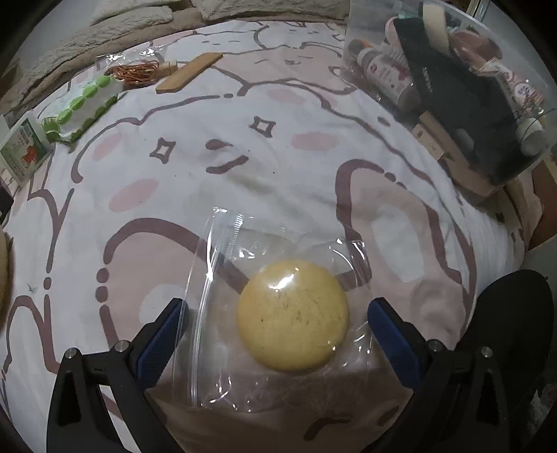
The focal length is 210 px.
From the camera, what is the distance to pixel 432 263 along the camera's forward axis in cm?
13.8

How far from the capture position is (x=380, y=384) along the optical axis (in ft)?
0.336

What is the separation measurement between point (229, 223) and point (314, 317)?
0.264 feet

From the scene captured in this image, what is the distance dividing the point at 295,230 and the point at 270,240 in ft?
0.057

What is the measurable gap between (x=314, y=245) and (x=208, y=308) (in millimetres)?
77

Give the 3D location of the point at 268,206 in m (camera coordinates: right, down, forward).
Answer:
(-0.005, -0.022, 0.146)

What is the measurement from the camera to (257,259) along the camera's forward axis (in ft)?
0.430

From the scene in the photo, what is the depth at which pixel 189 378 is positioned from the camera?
9.7 cm

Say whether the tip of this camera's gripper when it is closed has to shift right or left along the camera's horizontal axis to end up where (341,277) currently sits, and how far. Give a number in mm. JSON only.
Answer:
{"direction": "right", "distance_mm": 41}

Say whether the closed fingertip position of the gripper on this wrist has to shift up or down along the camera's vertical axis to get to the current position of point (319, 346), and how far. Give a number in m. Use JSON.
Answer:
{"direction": "down", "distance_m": 0.018}

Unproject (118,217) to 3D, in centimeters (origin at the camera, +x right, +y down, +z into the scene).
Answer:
(-12.4, -1.7, 13.5)

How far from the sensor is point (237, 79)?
236mm

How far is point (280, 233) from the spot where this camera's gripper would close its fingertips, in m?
0.039

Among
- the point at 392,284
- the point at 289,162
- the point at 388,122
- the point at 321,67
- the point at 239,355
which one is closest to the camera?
the point at 239,355

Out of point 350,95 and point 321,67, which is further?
point 321,67

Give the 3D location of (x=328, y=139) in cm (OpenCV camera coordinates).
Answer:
(5.0, -9.5, 18.5)

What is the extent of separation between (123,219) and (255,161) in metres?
0.115

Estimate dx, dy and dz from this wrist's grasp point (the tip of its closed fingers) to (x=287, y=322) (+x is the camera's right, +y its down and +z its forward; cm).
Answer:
(0.5, 0.6, -3.2)

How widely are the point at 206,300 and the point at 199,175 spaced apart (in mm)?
96

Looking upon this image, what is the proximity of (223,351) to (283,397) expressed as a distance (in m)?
0.044

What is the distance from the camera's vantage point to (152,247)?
0.421 ft

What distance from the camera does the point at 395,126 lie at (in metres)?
0.221

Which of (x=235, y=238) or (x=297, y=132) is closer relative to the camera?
(x=235, y=238)

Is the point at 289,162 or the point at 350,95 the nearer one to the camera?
the point at 289,162

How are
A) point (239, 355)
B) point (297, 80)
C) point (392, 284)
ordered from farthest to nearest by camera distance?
point (297, 80), point (392, 284), point (239, 355)

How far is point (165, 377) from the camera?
95mm

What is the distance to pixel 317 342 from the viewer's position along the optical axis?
9.5cm
